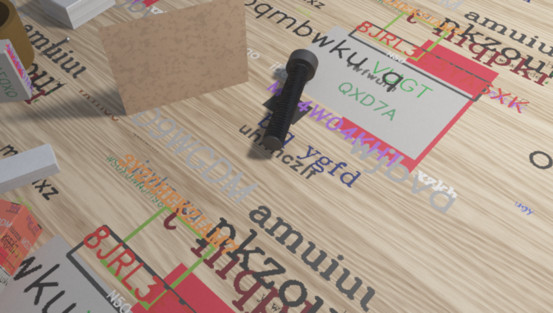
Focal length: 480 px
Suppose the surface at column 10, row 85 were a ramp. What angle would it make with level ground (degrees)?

90

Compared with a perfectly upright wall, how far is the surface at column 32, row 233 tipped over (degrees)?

0

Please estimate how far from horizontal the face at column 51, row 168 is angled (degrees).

89

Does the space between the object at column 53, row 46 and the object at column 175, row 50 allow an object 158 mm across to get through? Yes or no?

no

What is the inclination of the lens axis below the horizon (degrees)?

52

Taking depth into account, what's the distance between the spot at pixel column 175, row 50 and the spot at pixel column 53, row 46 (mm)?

145

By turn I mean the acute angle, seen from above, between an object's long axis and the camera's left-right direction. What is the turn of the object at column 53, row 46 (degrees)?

48

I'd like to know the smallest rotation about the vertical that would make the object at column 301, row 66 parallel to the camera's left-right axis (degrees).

74

